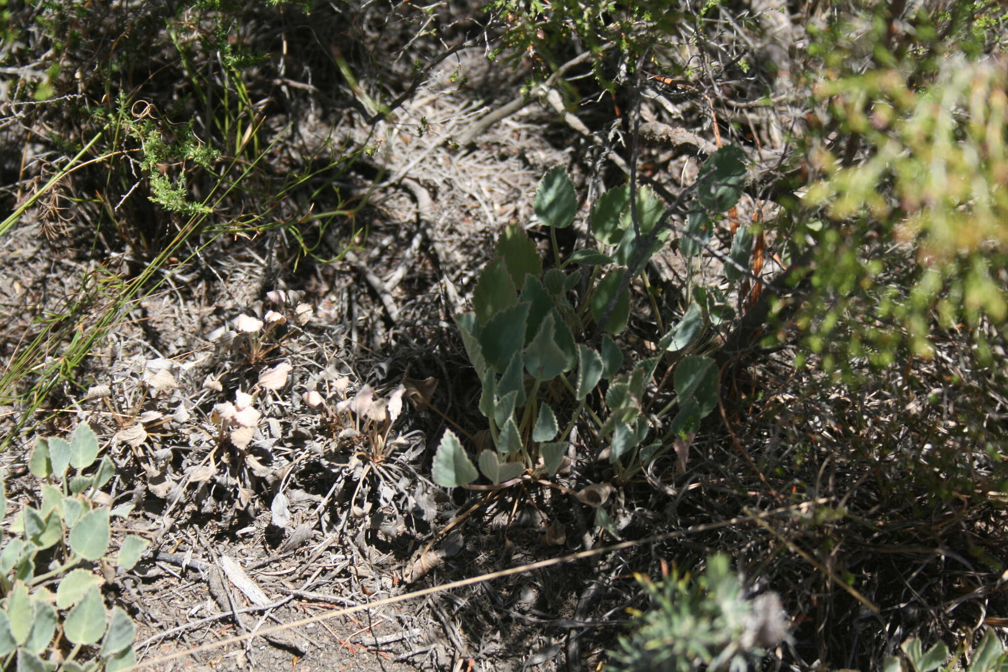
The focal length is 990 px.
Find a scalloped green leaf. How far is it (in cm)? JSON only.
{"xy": [504, 336], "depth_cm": 64.4}
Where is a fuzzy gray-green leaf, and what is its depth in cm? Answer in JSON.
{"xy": [545, 353], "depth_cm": 63.4}
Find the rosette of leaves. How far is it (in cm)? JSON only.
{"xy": [563, 326], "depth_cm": 66.0}
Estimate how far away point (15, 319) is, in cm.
77.0
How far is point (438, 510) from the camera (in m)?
0.692
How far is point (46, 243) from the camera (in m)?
0.801
